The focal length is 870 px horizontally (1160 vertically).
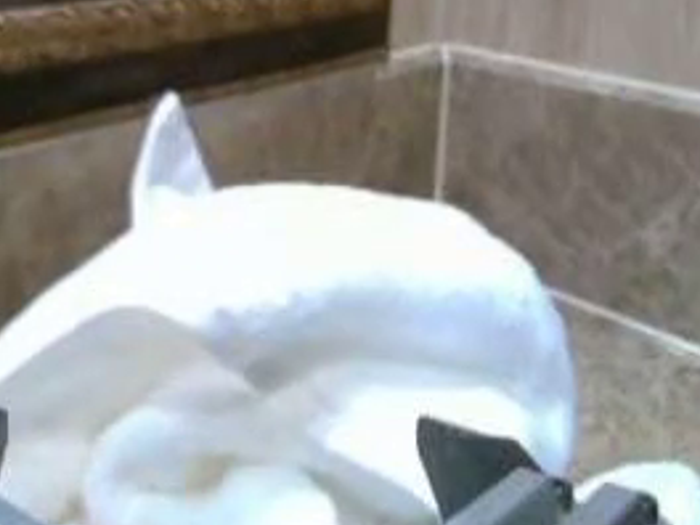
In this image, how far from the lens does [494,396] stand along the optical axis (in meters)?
0.310

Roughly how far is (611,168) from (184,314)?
41.3 cm

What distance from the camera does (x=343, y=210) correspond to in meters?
0.310

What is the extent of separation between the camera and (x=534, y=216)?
2.110ft

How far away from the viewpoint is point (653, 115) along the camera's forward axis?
0.589m

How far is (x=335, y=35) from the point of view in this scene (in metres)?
0.550

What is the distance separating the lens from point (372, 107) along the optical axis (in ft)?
1.965

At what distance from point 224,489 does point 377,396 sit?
0.055 meters

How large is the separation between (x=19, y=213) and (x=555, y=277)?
385mm

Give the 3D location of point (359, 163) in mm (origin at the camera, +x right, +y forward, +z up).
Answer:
(3, 598, 52)

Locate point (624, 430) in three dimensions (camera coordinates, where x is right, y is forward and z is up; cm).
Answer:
(14.2, 51.3, -6.6)

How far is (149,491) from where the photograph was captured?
261mm

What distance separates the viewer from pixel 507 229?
0.654m

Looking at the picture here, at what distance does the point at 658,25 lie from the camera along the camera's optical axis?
0.589m

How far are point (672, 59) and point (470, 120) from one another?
0.135 m

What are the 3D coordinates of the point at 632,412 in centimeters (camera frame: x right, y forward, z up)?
(15.2, 53.1, -6.0)

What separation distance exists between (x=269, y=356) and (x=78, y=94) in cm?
18.4
